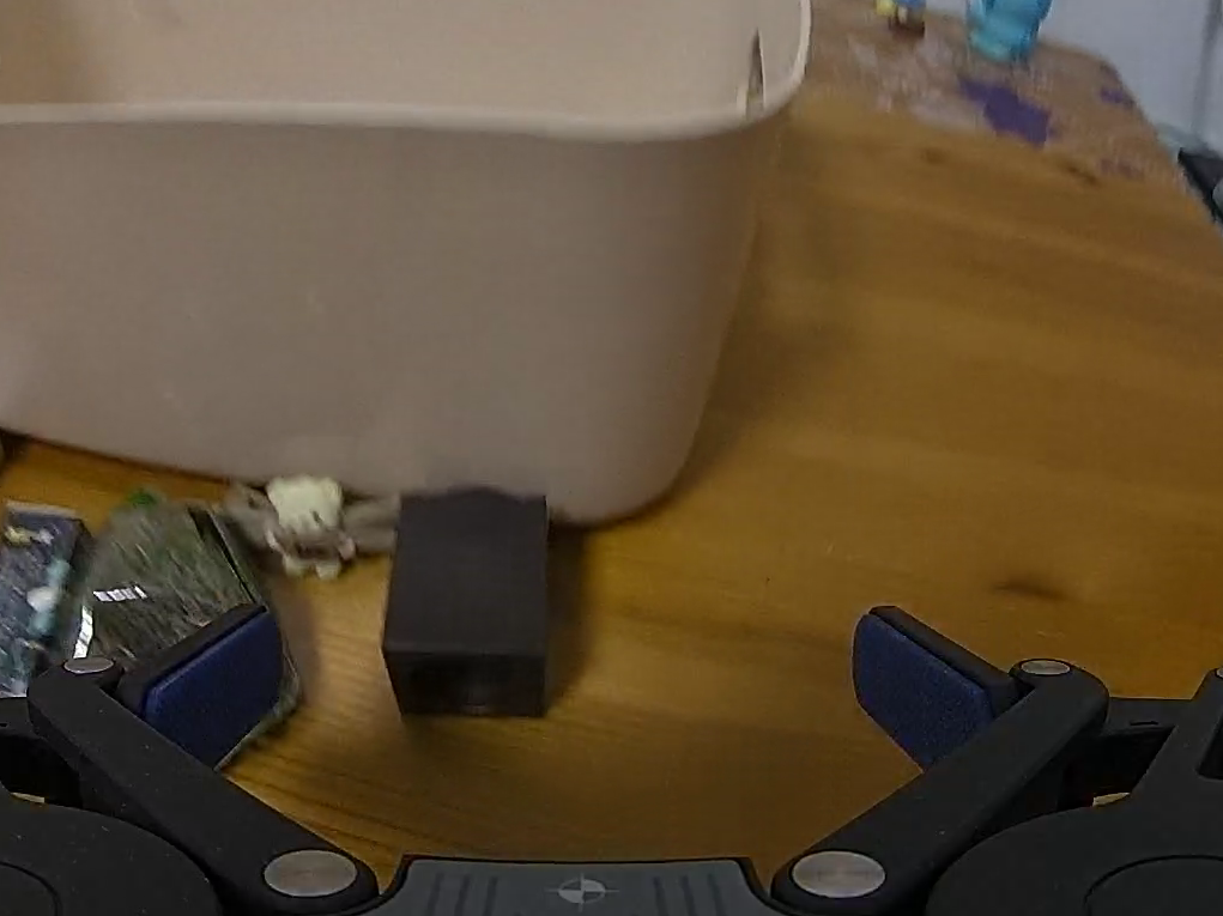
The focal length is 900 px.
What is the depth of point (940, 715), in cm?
10.3
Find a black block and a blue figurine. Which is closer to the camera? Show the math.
Black block: pixel (468, 634), depth ≈ 17.0 cm
Blue figurine: pixel (1015, 1), depth ≈ 45.3 cm
Comparison: 17.0 < 45.3
Closer: black block
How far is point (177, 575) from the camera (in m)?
0.176
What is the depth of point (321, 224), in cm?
14.8
